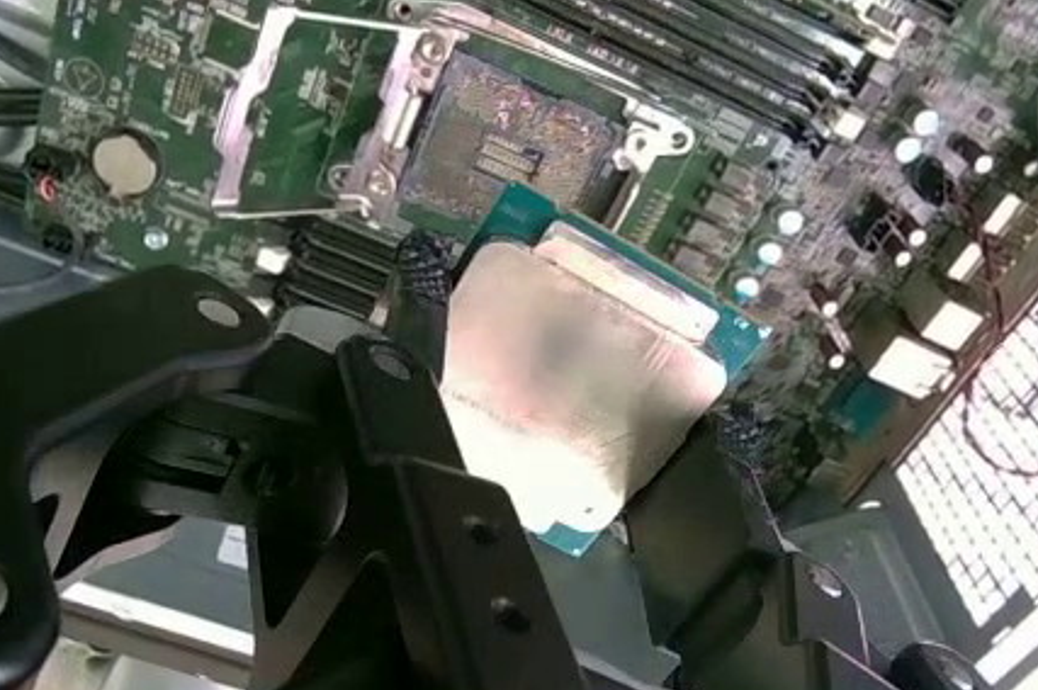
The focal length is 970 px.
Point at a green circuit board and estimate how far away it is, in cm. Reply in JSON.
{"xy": [808, 8], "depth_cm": 27.9}
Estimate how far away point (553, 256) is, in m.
0.143
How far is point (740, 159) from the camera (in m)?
0.309
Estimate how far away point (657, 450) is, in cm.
15.0
